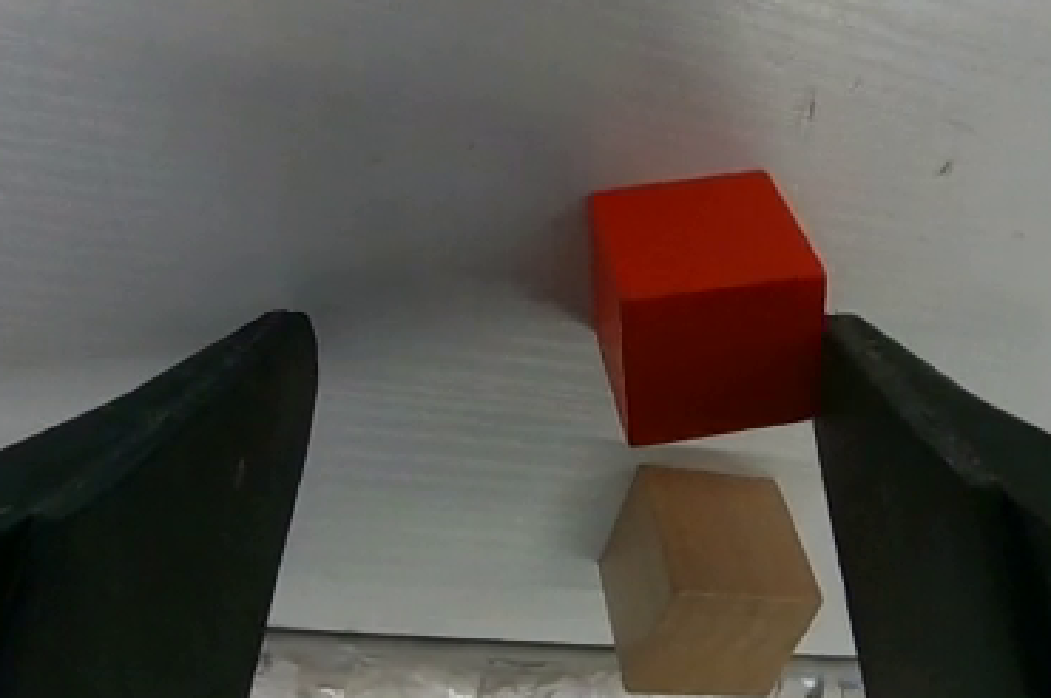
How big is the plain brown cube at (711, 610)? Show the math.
Actual size ≈ 3.4 cm
Opposite edges: (711, 472), (711, 696)
Apparent size = 696 − 472 = 224 px
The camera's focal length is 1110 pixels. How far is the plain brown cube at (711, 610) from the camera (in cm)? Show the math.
Depth = focal length × actual size / apparent size = 1110 × 3.4 / 224 = 16.8 cm
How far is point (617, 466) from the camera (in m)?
0.177
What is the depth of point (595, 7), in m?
0.134
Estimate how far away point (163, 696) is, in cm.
10.0
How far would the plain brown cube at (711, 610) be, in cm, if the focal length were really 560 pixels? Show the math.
Depth = focal length × actual size / apparent size = 560 × 3.4 / 224 = 8.5 cm
